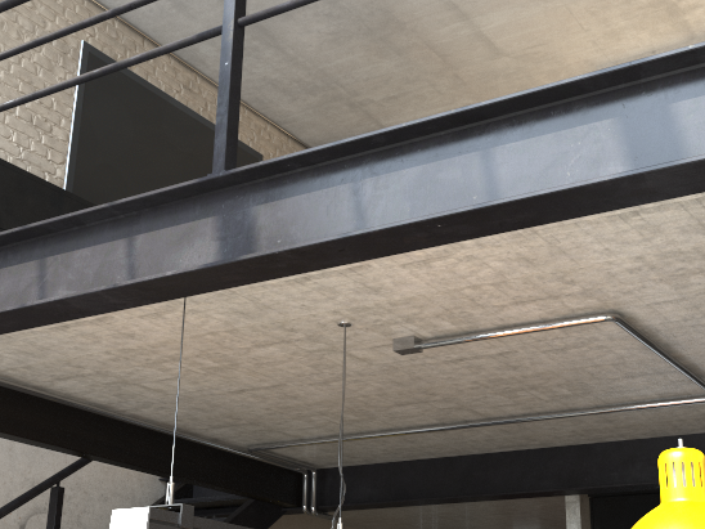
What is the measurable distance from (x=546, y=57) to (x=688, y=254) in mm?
4661

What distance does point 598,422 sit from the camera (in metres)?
5.08

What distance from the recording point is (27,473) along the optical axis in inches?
234

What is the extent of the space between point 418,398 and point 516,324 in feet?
3.48

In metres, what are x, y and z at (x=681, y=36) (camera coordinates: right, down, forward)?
(2.10, -1.46, 7.32)

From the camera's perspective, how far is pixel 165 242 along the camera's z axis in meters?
2.86

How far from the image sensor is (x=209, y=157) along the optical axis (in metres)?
5.51

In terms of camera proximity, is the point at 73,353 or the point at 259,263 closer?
the point at 259,263

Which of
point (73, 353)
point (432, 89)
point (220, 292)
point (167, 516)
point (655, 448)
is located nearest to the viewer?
point (167, 516)

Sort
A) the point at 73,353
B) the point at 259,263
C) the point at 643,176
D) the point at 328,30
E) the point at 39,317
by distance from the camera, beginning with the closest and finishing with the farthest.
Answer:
the point at 643,176 < the point at 259,263 < the point at 39,317 < the point at 73,353 < the point at 328,30

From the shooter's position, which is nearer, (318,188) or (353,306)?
(318,188)

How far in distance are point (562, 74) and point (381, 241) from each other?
5610 mm

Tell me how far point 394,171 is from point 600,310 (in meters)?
1.32

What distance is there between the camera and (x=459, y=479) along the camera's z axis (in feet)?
19.0

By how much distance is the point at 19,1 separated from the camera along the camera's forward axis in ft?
11.5

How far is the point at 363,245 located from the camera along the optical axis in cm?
251

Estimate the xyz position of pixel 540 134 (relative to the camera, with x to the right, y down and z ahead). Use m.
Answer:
(0.39, -0.27, 2.36)

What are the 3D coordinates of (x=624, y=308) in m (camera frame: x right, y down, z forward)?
(0.85, 0.14, 3.58)

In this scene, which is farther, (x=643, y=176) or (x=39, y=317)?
(x=39, y=317)

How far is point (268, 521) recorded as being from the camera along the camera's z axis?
612 centimetres

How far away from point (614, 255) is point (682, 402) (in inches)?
65.0

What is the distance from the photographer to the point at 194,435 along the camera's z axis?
218 inches

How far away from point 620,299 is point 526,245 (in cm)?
56
